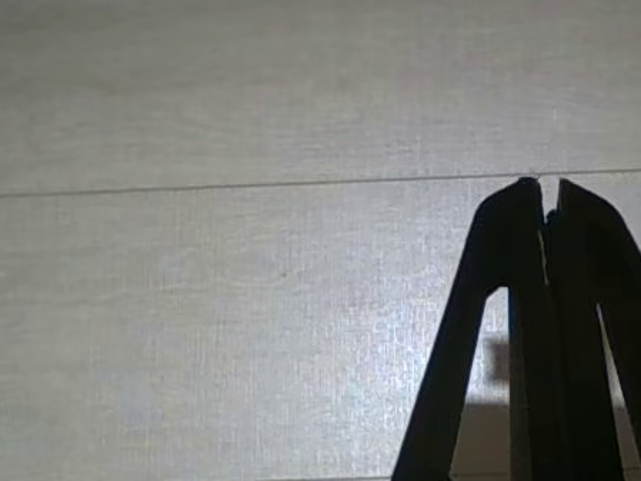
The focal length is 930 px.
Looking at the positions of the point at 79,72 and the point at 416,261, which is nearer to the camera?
the point at 416,261

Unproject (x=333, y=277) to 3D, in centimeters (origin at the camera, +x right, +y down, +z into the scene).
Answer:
(1.0, 2.5, 63.1)

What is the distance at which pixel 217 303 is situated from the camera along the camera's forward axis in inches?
25.29

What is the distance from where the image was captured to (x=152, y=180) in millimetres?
662

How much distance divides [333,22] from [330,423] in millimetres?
275

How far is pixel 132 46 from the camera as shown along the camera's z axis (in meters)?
0.678

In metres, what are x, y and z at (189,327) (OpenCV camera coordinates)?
(-0.086, 0.058, 0.644)

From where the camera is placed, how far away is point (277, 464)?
2.037 feet

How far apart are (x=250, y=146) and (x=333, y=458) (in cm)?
21.9

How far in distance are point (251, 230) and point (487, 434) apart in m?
0.210

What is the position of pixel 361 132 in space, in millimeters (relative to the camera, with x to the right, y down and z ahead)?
(30, -75, 642)

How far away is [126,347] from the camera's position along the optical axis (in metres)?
0.649

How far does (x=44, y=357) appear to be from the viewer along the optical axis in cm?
65.9

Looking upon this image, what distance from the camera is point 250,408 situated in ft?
2.063

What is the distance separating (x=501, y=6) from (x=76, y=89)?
0.990 ft

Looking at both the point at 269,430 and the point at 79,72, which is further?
the point at 79,72

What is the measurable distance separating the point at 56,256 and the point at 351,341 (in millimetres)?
212

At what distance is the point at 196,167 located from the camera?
65.8 centimetres

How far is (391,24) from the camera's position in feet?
2.126

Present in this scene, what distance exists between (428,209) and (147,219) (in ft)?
0.631
